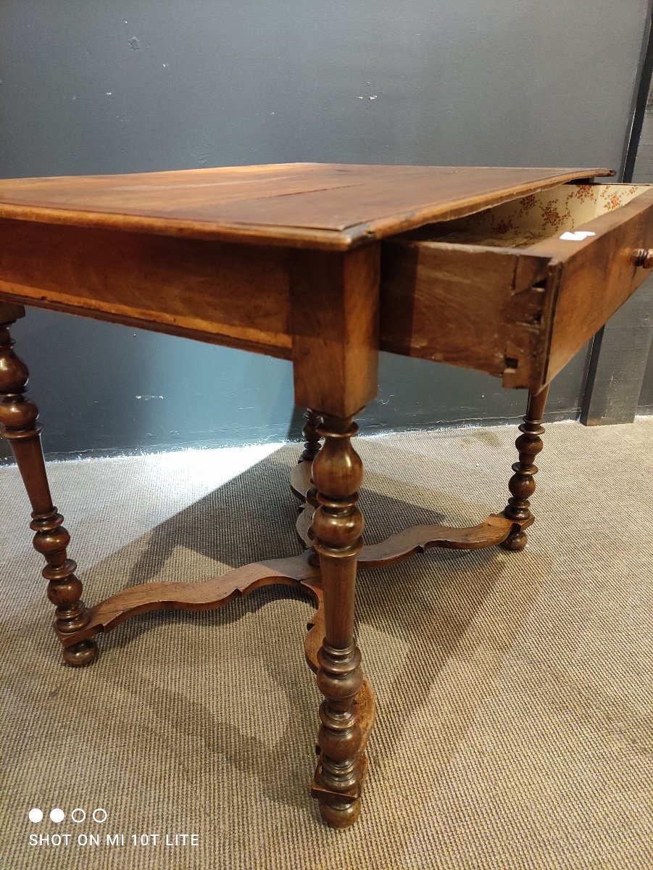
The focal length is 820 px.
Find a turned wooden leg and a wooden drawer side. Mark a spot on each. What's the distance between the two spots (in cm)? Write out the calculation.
Turned wooden leg: at (339, 623), depth ≈ 102.5 cm
Wooden drawer side: at (464, 307), depth ≈ 83.0 cm
Difference across the image ≈ 38.8 cm
Depth difference = 102.5 − 83.0 = 19.5 cm
Distance = √(difference across the image² + depth difference²) = √(38.8² + 19.5²) = 43.4 cm
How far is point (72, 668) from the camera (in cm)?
141.6
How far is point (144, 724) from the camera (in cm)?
129.6
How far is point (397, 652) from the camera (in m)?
1.446
